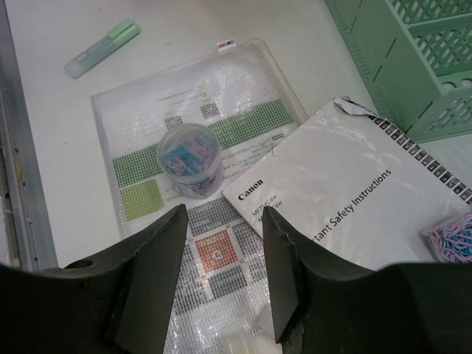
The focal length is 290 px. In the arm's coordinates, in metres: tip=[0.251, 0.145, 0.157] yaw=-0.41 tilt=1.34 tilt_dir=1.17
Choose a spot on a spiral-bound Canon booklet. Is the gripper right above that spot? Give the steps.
Spiral-bound Canon booklet: pixel (346, 184)
Going straight down, the gripper lands at: (233, 263)
Offset right in the picture ≈ 0.112 m
Offset up in the picture ≈ 0.073 m
Picture right, in the arm's axes = (cos(yaw), sin(yaw)) = (cos(-0.41), sin(-0.41)) = (0.917, -0.399)
Picture up, in the arm's axes = (-sin(yaw), cos(yaw)) = (0.399, 0.917)
Move = offset right × picture right + offset up × picture up = 0.112 × (0.917, -0.399) + 0.073 × (0.399, 0.917) = (0.132, 0.022) m
Goal = tip + move = (0.251, 0.145) + (0.132, 0.022) = (0.383, 0.167) m
Distance to move = √(0.132² + 0.022²) = 0.134 m
Lined up (within 0.02 m)? 0.134 ≥ 0.02, so no
